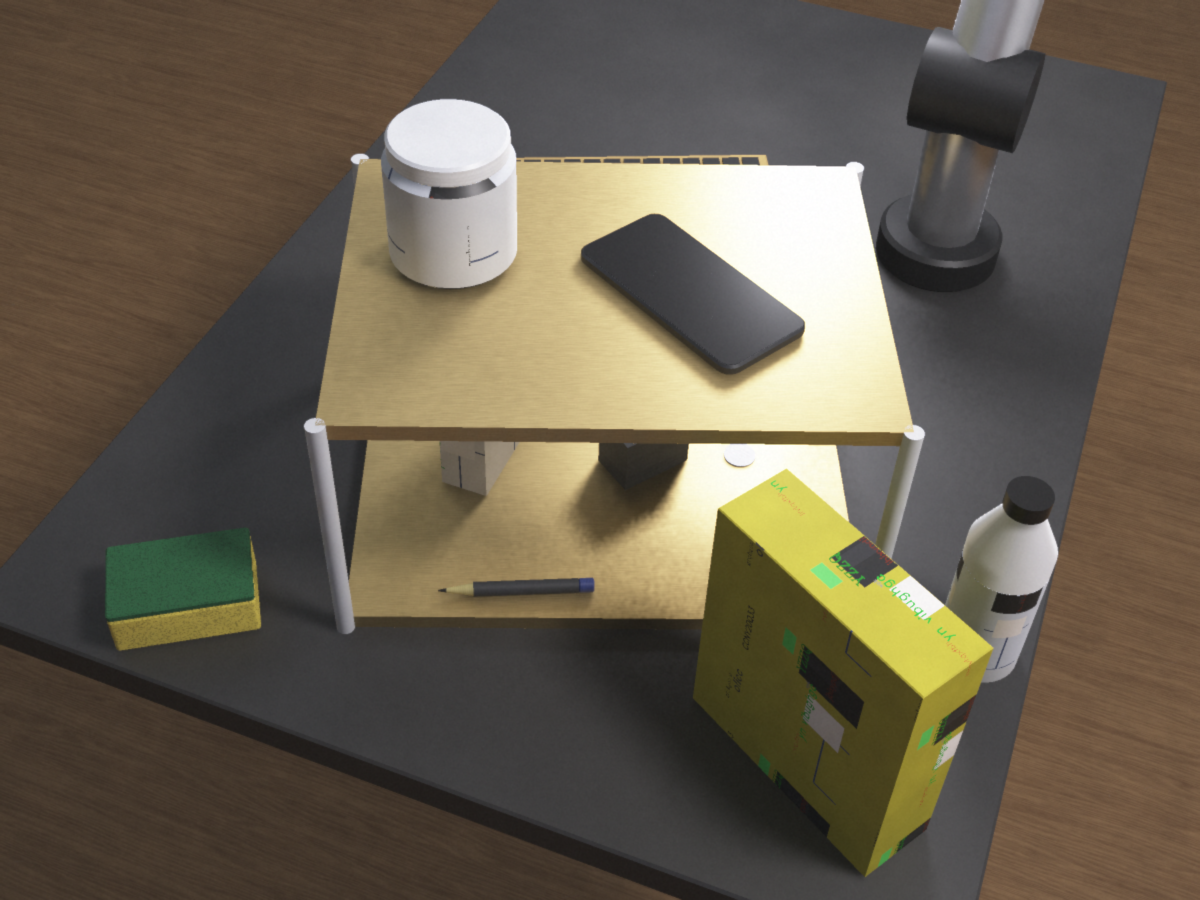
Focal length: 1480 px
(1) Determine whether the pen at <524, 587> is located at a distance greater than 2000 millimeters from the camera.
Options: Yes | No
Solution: No
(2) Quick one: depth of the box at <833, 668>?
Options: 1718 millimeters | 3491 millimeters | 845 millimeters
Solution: 845 millimeters
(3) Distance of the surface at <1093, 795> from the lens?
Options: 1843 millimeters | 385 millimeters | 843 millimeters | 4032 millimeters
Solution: 1843 millimeters
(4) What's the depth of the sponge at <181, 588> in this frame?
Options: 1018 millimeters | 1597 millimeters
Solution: 1018 millimeters
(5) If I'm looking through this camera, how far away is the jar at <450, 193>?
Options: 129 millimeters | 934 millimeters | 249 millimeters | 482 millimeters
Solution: 934 millimeters
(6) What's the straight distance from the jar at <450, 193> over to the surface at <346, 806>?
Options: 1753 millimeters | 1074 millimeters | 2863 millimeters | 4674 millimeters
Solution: 1074 millimeters
